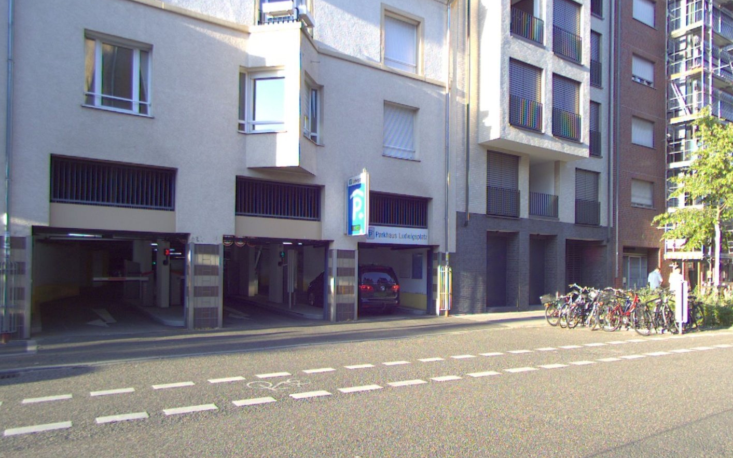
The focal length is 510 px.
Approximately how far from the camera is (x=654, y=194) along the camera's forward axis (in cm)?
2444

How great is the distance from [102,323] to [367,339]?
681 cm

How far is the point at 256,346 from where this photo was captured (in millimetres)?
10190

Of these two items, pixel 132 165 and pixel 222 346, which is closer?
pixel 222 346

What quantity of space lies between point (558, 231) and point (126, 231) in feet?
51.4

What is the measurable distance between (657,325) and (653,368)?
6159mm

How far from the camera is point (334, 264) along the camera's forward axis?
578 inches

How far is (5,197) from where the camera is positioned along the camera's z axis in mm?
10557

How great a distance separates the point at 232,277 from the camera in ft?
72.4

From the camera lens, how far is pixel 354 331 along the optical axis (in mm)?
12184

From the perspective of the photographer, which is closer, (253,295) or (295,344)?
(295,344)

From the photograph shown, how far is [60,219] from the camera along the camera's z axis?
1124cm

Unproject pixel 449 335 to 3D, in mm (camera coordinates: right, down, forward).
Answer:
(1914, 2370, 11613)

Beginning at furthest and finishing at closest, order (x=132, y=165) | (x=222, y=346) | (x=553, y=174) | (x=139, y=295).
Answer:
(x=553, y=174) → (x=139, y=295) → (x=132, y=165) → (x=222, y=346)

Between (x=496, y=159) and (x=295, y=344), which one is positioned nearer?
(x=295, y=344)

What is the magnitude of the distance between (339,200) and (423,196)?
336cm

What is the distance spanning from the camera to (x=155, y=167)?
1242cm

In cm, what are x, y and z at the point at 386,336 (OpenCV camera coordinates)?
(45, 235, 1150)

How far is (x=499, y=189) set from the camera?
18.7 meters

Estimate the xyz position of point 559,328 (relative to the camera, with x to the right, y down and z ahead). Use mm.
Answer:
(4999, 2457, 12969)

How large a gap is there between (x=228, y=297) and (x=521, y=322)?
1152 cm

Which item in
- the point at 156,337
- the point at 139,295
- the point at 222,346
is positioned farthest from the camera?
the point at 139,295

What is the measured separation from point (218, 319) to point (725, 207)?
1625cm
